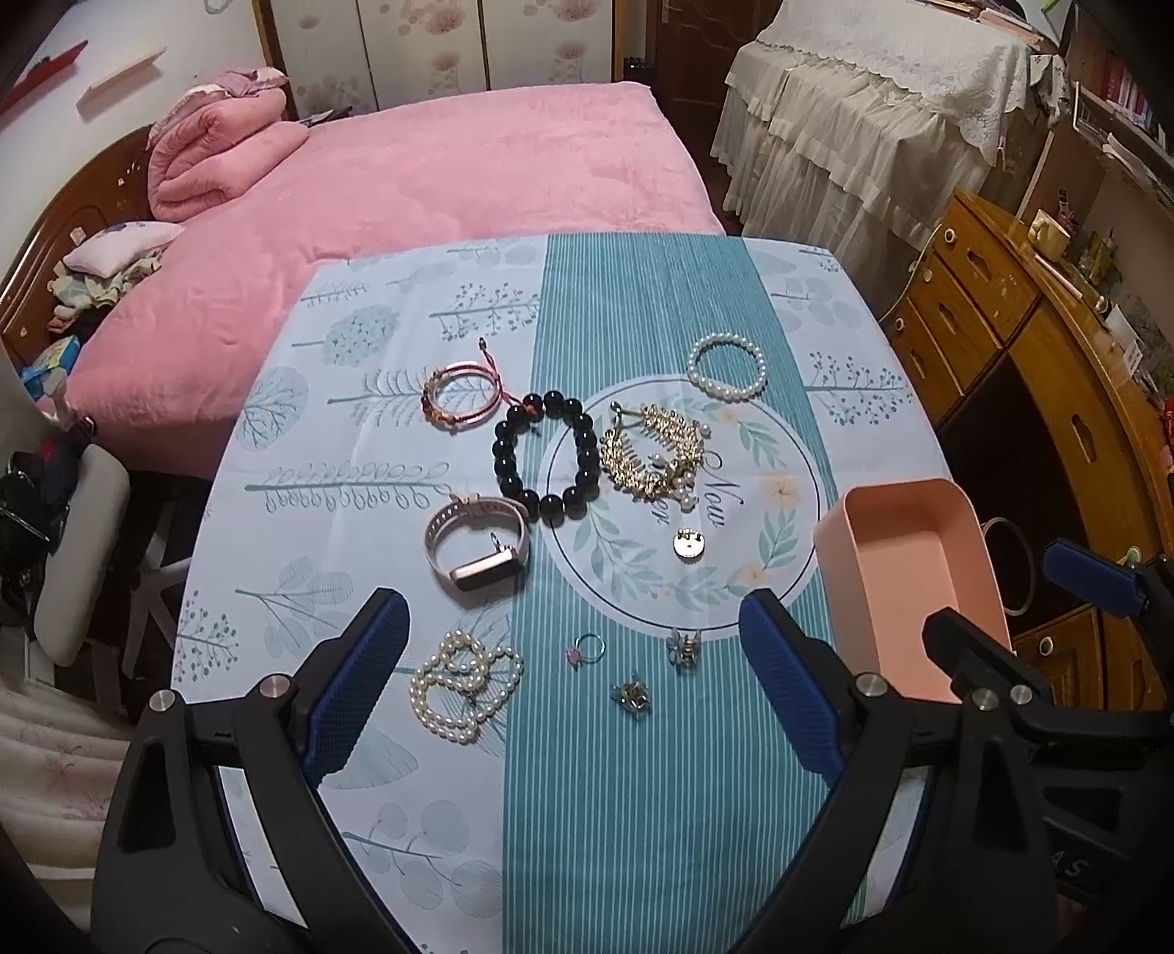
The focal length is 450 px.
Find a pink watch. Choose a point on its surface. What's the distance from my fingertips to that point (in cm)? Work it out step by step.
Where the fingertips would meet: pixel (574, 580), depth: about 13.1 cm
Pink watch: pixel (507, 561), depth: about 25.9 cm
Ahead = object depth - fingertip depth = 25.9 - 13.1 = 12.8 cm
Right of the fingertips: about -4.0 cm
Down from the fingertips: about 2.3 cm
Straight-line distance = sqrt(ahead^2 + right^2 + down^2) = sqrt(12.8^2 + (-4.0)^2 + 2.3^2) = 13.6 cm
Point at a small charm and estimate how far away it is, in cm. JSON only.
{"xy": [629, 693], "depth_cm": 22.9}
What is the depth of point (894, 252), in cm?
87.6
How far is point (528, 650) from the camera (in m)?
0.251
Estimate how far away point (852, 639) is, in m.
0.221
